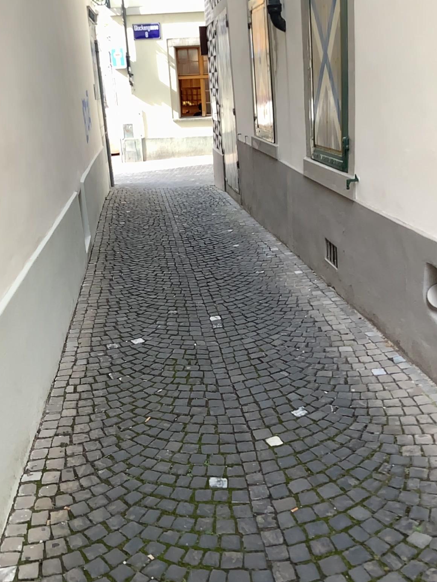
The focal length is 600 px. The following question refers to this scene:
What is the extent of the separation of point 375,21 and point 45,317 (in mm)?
2568

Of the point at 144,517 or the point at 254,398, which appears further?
the point at 254,398

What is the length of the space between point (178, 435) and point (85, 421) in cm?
50

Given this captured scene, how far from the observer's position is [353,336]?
13.0 feet

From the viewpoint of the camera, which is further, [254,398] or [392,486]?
[254,398]

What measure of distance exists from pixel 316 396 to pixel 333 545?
3.74 ft

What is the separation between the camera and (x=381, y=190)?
366cm

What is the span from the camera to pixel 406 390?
320 centimetres

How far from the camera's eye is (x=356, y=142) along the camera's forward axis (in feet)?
13.2

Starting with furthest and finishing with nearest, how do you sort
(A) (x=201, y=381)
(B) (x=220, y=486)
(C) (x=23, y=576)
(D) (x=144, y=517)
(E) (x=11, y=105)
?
(A) (x=201, y=381), (E) (x=11, y=105), (B) (x=220, y=486), (D) (x=144, y=517), (C) (x=23, y=576)

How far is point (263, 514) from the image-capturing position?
2.38 m

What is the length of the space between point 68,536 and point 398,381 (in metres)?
1.90

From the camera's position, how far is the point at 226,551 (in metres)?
2.19

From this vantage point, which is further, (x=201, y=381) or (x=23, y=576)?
(x=201, y=381)

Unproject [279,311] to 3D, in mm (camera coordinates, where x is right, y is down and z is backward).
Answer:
(466, 155, -4531)

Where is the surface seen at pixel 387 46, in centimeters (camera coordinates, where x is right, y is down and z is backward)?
(95, -138, -331)

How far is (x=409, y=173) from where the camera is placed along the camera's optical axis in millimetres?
3231

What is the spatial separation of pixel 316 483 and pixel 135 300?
8.81 ft

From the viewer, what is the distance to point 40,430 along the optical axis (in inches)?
117

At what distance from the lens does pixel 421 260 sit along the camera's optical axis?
325cm

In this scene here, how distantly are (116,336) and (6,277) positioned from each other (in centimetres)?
154

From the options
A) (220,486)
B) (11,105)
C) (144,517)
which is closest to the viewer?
(144,517)

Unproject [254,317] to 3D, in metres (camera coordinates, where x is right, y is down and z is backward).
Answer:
(0.27, 0.19, -4.46)
